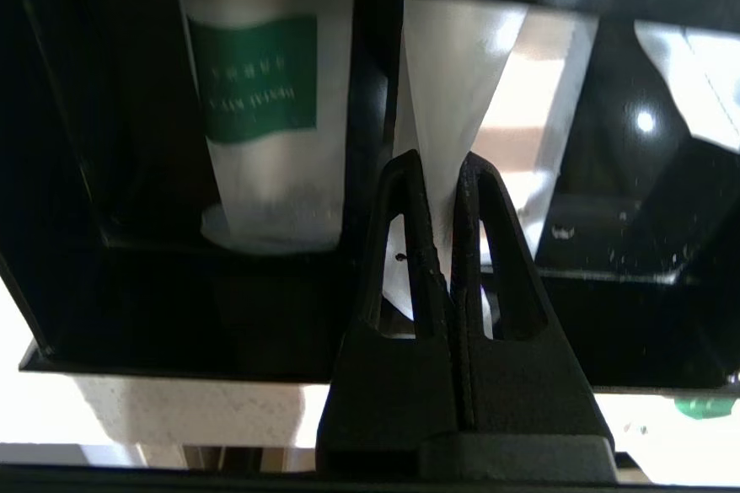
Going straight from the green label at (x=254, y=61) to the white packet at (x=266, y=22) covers 1 cm.
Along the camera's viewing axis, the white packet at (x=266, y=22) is 11 cm out.
